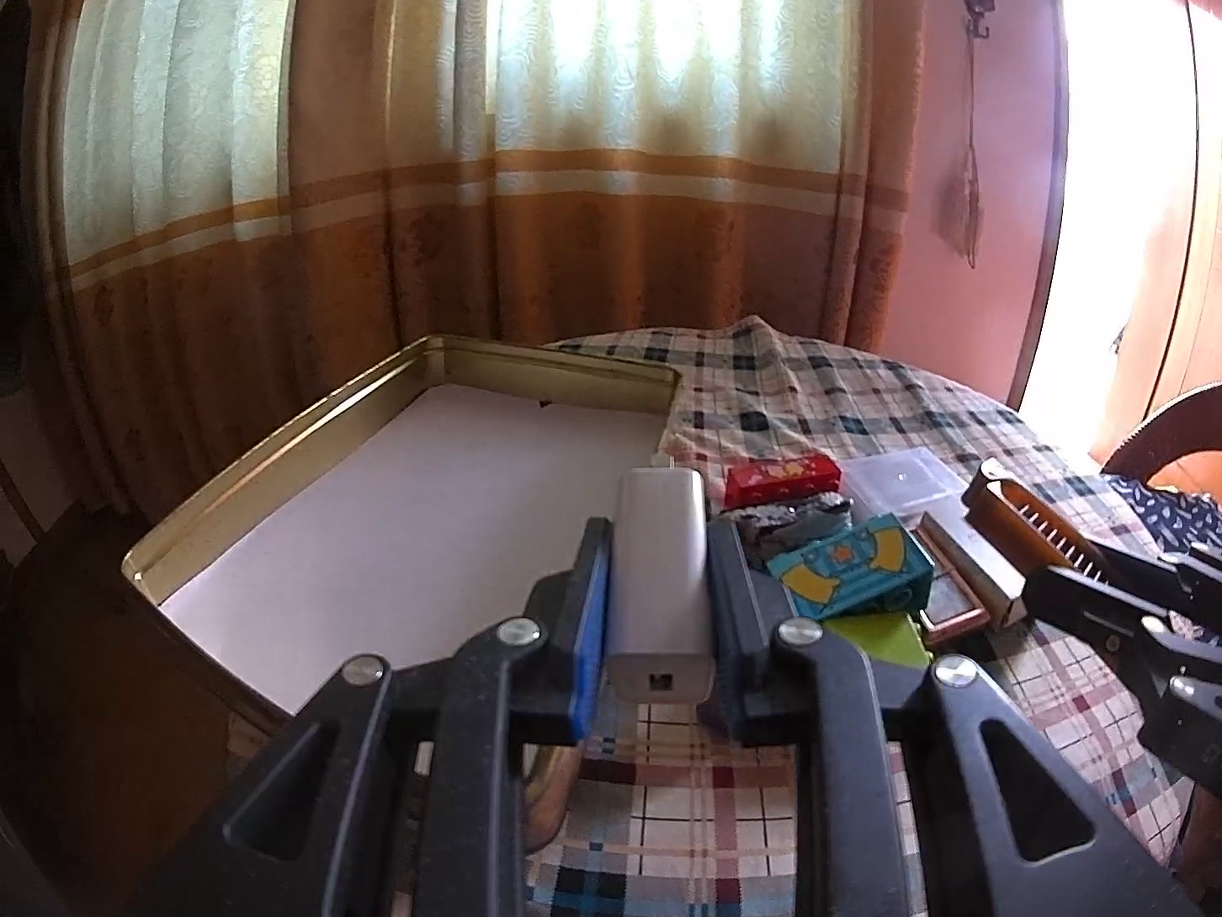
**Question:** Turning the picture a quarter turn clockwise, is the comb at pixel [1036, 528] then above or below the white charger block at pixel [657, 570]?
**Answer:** Below.

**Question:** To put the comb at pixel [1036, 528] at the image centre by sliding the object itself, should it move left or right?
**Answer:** Left.

